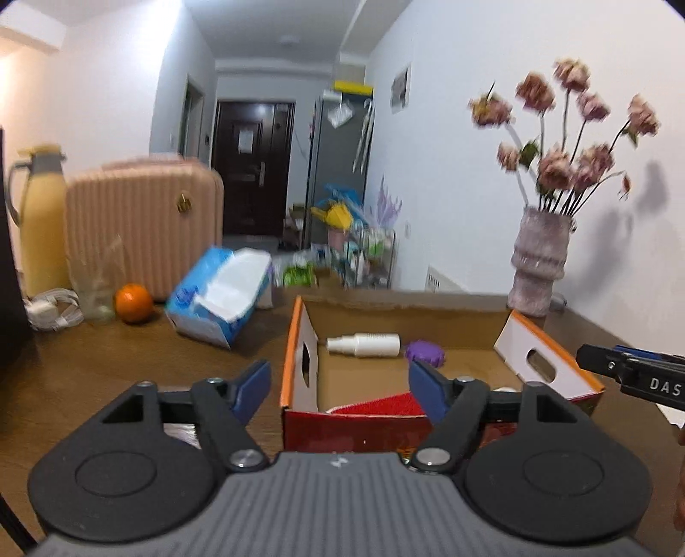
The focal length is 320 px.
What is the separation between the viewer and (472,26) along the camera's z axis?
107.9 cm

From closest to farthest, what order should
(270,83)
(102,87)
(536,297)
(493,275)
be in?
(536,297) → (493,275) → (102,87) → (270,83)

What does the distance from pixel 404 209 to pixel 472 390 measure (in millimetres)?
2069

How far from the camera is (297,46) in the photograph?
125.91 inches

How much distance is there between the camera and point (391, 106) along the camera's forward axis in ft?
7.389

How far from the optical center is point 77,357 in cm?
31.4

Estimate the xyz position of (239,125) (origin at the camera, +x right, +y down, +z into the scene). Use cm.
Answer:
(-151.4, -237.9, 417.5)

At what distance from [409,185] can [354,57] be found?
2.350 metres

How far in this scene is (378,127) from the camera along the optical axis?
267.3 centimetres

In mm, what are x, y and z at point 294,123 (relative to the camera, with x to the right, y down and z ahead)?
(-691, -2408, 4300)

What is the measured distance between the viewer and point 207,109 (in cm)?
370.5

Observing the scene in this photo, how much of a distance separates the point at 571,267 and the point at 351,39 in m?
3.267

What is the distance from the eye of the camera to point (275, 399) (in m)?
0.325

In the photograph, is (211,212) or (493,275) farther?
(493,275)

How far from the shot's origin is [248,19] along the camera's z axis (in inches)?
95.18

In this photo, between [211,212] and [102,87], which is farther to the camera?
[102,87]

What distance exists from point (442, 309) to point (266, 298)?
0.292m

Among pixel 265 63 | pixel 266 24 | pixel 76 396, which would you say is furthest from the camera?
pixel 265 63

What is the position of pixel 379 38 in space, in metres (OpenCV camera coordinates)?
(0.395, -2.542, 2.561)

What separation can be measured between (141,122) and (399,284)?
2.471 meters

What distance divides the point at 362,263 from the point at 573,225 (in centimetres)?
169.8

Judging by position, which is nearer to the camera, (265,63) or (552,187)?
(552,187)

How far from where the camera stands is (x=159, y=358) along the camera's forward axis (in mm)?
359
